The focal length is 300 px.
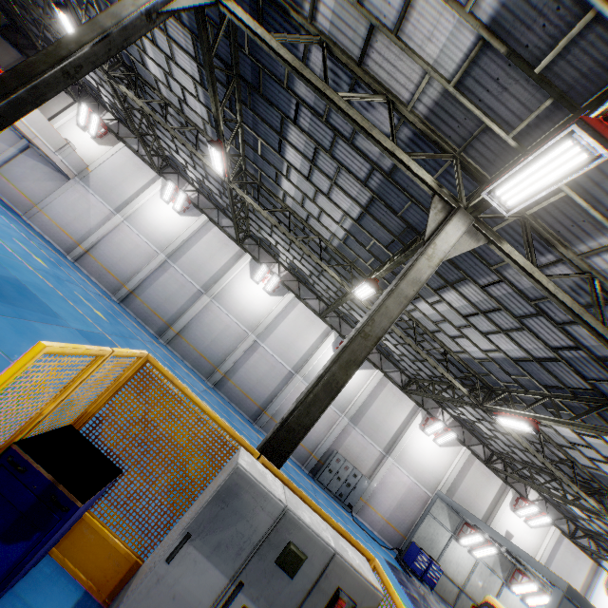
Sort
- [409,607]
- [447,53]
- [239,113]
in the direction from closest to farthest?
[447,53], [239,113], [409,607]

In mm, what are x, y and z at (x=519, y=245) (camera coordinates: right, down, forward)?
(5170, -1404, 7305)

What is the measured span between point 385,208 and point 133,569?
31.9 feet

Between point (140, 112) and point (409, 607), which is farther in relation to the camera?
point (140, 112)

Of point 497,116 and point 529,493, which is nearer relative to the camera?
point 497,116

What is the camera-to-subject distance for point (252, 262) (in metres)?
21.1

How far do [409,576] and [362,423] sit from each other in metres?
7.80

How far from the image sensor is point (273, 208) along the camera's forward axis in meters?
15.2

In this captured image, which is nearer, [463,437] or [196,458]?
[196,458]

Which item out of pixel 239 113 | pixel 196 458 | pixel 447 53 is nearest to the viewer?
pixel 196 458

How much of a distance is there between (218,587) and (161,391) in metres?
2.14

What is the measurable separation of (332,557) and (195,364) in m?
17.7

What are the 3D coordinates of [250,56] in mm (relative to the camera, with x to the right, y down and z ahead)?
(-1495, -6894, 8469)

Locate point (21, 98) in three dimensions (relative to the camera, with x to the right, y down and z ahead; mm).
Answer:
(-4972, -3618, 5348)

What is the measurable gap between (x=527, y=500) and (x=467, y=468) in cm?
420

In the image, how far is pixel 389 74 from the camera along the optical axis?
632 cm

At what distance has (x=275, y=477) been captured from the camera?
3.93 m

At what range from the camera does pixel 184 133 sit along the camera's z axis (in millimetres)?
15703

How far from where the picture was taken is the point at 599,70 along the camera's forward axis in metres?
4.27

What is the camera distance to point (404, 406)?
20766 millimetres

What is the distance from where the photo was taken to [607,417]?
9945mm

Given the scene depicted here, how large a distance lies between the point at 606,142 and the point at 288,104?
7.81m

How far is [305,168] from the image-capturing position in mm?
10867
